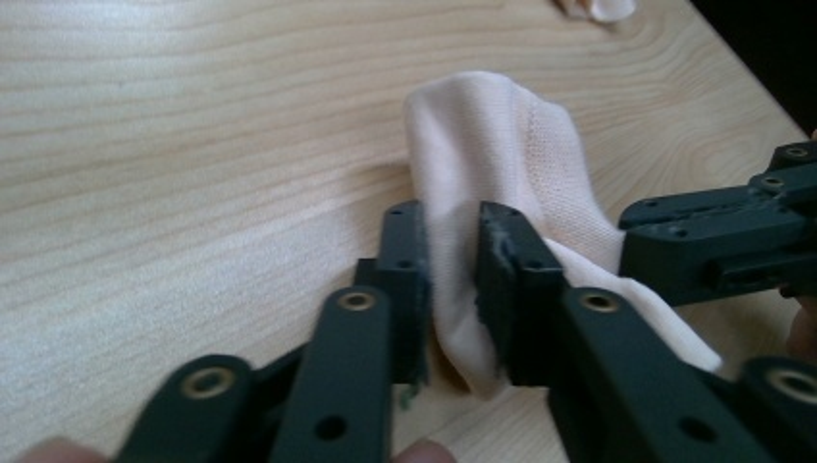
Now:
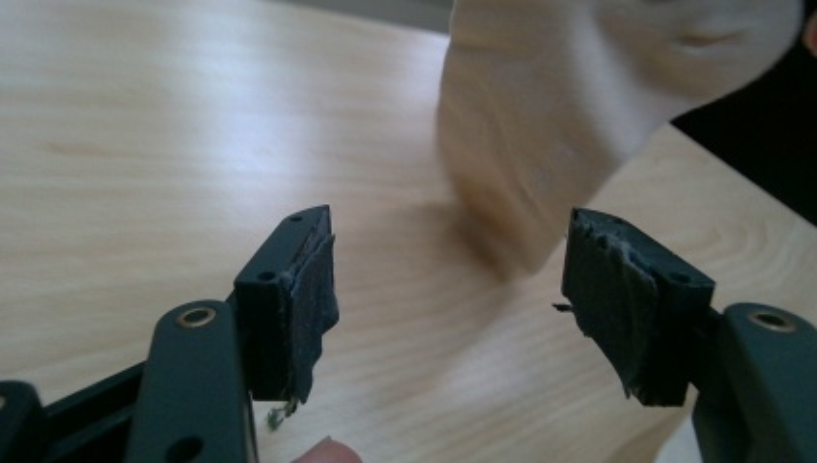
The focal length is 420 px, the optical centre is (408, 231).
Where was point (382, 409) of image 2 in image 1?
[28, 185]
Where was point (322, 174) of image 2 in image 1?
out of view
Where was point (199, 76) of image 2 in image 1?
out of view
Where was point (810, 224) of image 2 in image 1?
[707, 26]
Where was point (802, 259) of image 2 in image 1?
[691, 57]
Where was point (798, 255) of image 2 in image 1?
[689, 53]
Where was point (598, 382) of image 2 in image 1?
hidden
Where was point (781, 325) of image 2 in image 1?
on the gripper
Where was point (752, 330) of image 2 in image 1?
on the gripper
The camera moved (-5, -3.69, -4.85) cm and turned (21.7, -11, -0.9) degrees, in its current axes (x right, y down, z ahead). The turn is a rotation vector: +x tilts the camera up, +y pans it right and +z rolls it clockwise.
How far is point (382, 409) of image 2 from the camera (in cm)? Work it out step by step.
In image 1: (28, 185)
Lens distortion: small
Without the rotation = (28, 185) rotated by (-21.7, 11, 0.9) degrees = (146, 338)
Parallax in x = 146 - 382 = -236 px
Pixels from centre = 146 - 408 = -262 px
Depth = (focal length × move right - pixels from centre × move ahead) / parallax = (420 × (-5) - (-262) × (-4.85)) / (-236) = (-2100 - 1270.7) / (-236) = -3370.7 / (-236) = 14.3 cm
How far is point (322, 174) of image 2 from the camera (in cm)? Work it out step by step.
In image 1: out of view, so can't triangulate
Depth ≈ 22.5 cm
